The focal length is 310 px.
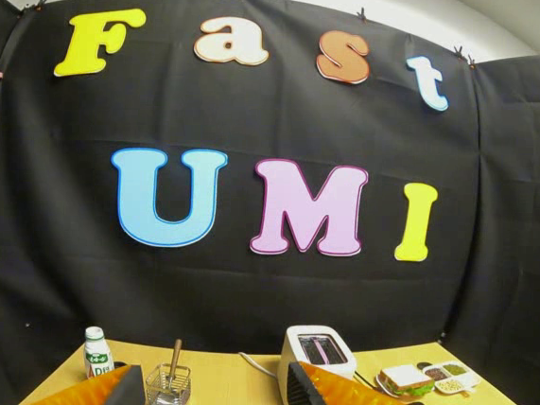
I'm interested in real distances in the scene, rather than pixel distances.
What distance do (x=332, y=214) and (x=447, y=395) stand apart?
2.346ft

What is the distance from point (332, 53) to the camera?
975 millimetres

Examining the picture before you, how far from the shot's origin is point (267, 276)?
907 mm

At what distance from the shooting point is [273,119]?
3.009 feet

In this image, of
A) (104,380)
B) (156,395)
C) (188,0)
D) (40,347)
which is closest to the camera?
(104,380)

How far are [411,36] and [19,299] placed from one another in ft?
6.270

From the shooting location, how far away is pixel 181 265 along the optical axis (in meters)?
0.853

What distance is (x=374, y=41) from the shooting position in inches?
39.79

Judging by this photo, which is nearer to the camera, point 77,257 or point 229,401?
point 229,401

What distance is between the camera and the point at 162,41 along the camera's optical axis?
847mm

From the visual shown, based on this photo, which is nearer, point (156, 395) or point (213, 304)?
point (156, 395)

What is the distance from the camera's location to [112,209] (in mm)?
809

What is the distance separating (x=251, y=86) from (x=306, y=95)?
182 millimetres

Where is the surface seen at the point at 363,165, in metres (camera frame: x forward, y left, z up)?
(0.974, -0.311, 0.143)

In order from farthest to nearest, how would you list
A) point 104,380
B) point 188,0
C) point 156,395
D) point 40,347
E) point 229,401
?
point 188,0
point 40,347
point 229,401
point 156,395
point 104,380

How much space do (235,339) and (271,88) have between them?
3.002ft

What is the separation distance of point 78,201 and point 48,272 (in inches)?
11.14

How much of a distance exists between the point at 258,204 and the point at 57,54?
3.074 ft

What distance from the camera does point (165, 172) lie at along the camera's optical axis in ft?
2.775

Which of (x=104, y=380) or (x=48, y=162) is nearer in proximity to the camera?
(x=104, y=380)

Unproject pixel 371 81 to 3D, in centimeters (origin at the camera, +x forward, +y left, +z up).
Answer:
(99.6, -38.2, 50.0)

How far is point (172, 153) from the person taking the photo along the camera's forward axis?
852 mm

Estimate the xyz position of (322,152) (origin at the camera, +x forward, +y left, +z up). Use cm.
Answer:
(94.6, -16.9, 17.8)
